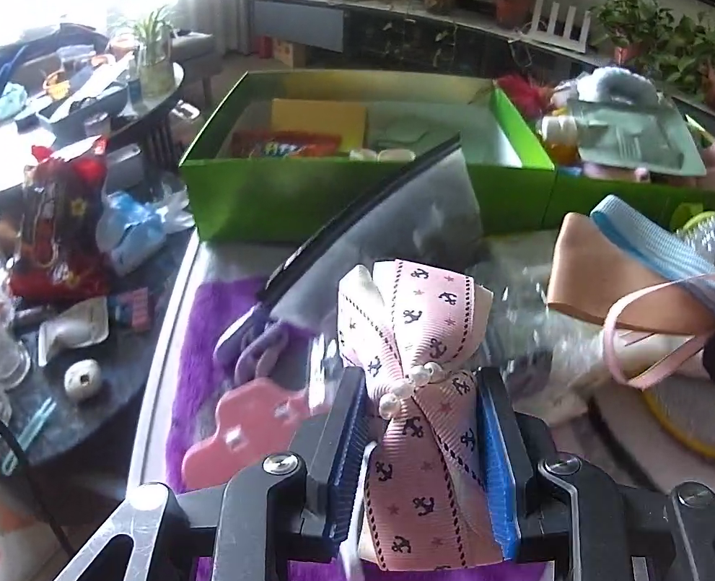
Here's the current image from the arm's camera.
Prompt: Estimate the distance between the camera and the pink ribbon bow at <411, 350>. A rough figure will do.
Response: Approx. 11 centimetres

Prompt: Out of the tan bow at <617, 271> and the grey zip pouch at <386, 220>, which is closer in?
Response: The tan bow

Prompt: Check if the spot at pixel <206, 69> is closer to camera than the spot at pixel <708, 227>. (Y/N)
Response: N

